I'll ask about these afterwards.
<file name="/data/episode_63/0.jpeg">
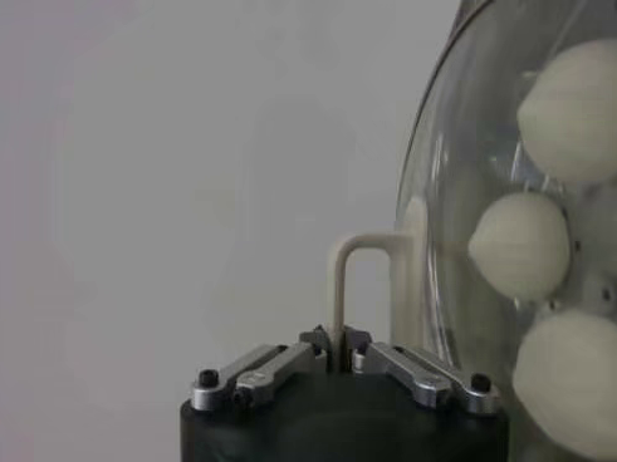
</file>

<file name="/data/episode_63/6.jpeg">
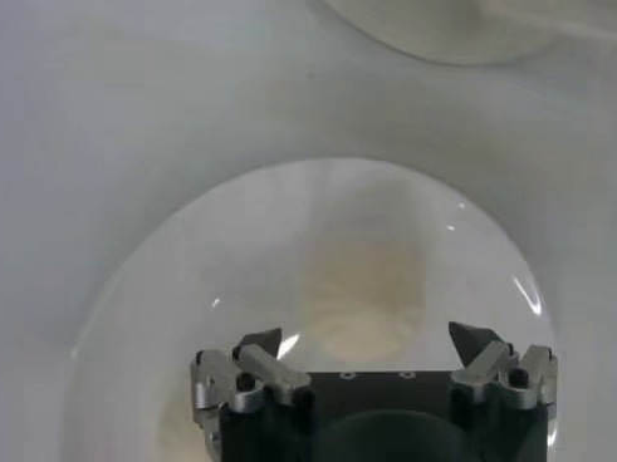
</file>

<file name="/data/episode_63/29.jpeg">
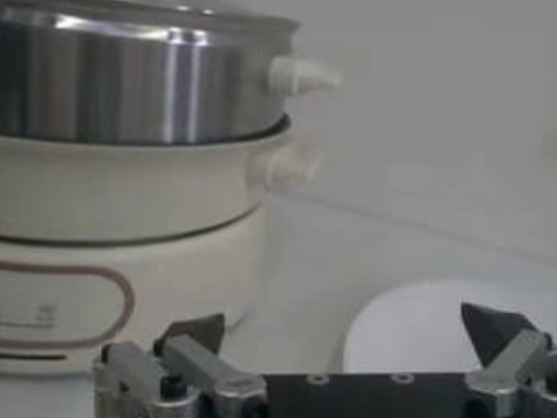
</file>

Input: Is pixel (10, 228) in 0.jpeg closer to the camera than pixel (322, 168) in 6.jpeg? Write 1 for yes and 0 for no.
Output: 0
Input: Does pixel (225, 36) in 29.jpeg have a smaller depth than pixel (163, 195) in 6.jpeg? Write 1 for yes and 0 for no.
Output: 0
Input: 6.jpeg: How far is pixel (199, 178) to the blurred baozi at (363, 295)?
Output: 12.7 cm
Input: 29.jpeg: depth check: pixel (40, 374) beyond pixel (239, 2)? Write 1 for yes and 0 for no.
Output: 0
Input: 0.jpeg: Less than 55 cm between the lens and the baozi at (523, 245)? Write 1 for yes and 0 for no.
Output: 1
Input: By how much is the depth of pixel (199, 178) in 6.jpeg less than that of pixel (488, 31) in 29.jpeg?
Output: 35.8 cm
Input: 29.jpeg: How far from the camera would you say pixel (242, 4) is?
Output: 70.6 cm
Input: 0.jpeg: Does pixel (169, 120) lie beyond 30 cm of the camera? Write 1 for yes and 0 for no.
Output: 1
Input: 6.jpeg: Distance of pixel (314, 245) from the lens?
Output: 26.2 cm
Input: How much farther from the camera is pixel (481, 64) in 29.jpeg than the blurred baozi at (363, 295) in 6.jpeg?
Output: 35.9 cm
